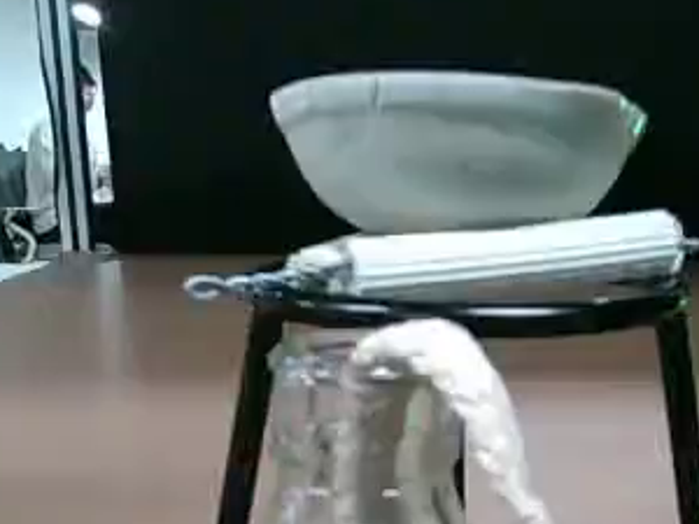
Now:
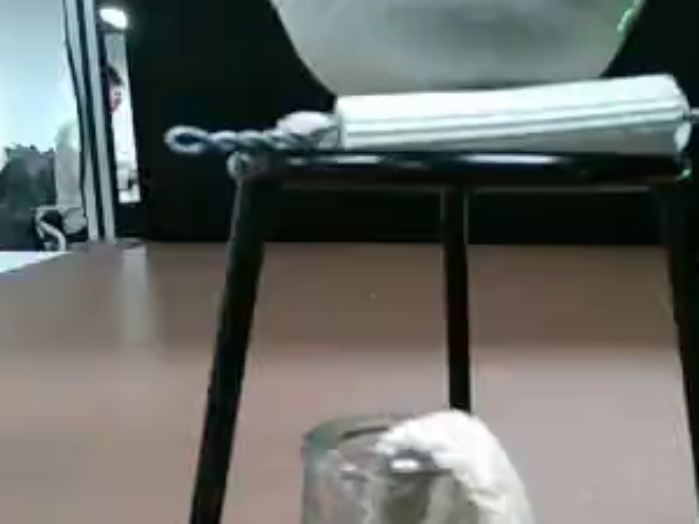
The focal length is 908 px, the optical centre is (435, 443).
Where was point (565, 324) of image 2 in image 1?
[543, 350]
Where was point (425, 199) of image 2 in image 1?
hidden
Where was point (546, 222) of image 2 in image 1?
hidden
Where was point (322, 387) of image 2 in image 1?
hidden
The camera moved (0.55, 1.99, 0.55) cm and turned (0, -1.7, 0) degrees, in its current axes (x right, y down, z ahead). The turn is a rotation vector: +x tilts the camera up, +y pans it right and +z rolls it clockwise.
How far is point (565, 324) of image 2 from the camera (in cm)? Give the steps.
Match in image 1: (543, 350)
Lens distortion: small
Corrected for the turn = (543, 350) rotated by (0, 1.7, 0) degrees = (570, 350)
Parallax in y = 350 - 324 = 26 px
Pixels from centre = 350 - 443 = -93 px
Depth = (focal length * move down - pixels from centre * move ahead) / parallax = (908 * 1.99 - (-93) * 0.55) / 26 = (1806.92 - (-51.15)) / 26 = 1858.07 / 26 = 71.5 cm
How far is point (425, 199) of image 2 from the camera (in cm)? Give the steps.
Match in image 1: hidden, so can't triangulate
Depth by eye: about 132.1 cm
